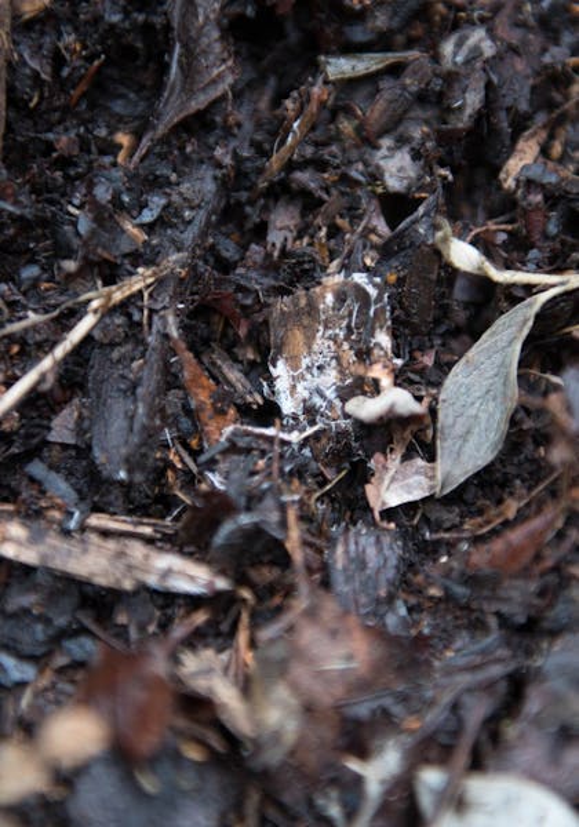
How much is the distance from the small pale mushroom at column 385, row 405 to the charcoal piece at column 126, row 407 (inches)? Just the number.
2.0
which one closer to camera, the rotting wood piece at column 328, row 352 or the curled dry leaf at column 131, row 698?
curled dry leaf
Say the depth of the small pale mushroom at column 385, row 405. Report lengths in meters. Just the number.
0.227
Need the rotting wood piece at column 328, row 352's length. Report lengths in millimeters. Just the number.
37
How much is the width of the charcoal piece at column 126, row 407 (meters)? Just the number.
0.014
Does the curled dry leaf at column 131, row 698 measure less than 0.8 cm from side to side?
No
